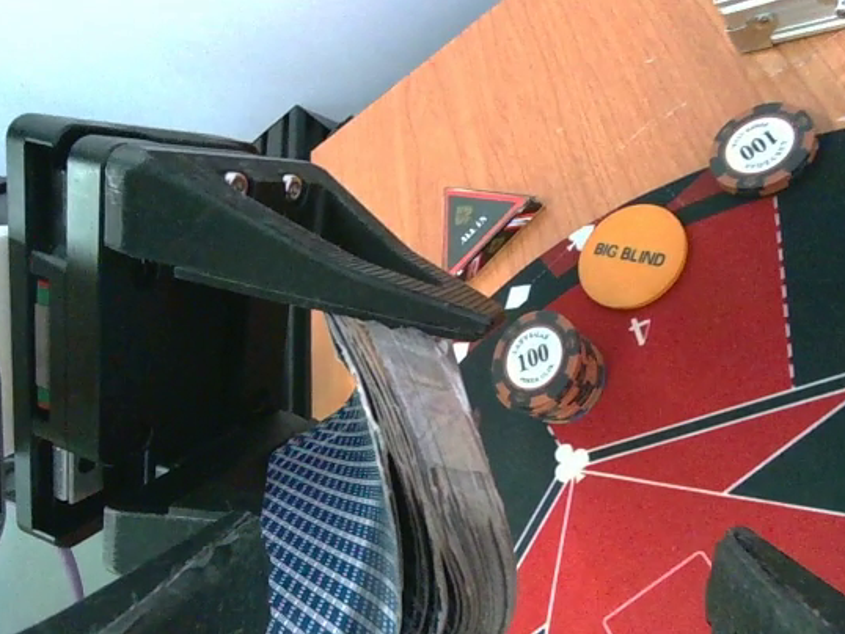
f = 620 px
Query: Quick check: width of the orange button, in m?
Result: Approx. 0.049 m
